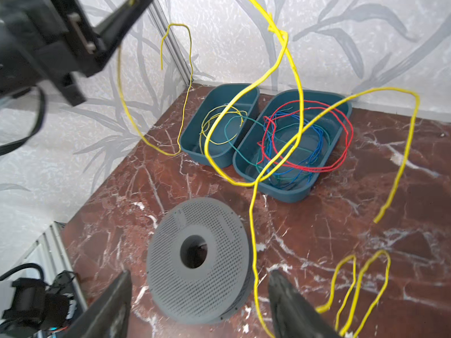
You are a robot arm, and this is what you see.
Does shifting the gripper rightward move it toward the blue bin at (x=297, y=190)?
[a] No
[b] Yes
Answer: [b] Yes
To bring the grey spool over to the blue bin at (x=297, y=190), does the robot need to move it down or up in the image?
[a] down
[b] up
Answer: [b] up
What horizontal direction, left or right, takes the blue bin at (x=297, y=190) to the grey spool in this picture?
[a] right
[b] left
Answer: [b] left
